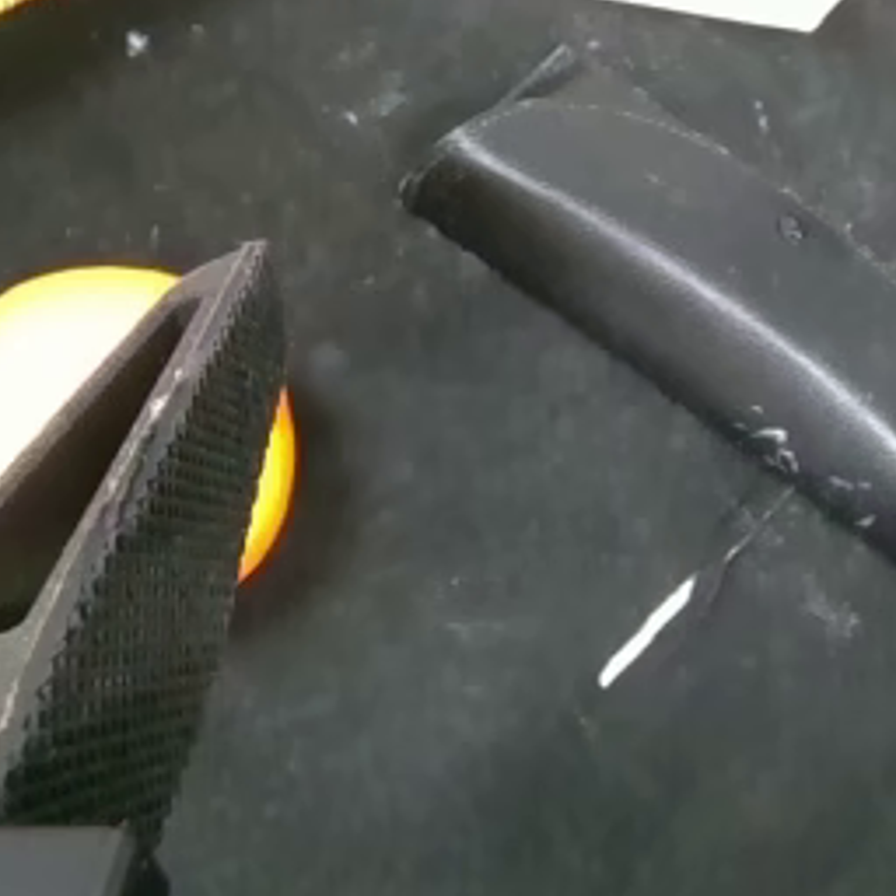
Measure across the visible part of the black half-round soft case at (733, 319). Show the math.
Real span ≈ 6.2 cm
Opposite edges: (677, 398), (811, 214)
Span in pixels = √((811 - 677)² + (398 - 214)²) = 228 px
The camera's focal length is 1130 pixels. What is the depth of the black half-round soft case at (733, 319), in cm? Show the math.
Depth = focal length × real span / span in pixels = 1130 × 6.2 / 228 = 30.7 cm
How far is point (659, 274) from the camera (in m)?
0.279
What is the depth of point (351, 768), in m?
0.254
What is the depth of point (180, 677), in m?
0.094
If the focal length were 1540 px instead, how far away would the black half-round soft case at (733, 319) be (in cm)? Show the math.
Depth = focal length × real span / span in pixels = 1540 × 6.2 / 228 = 41.9 cm
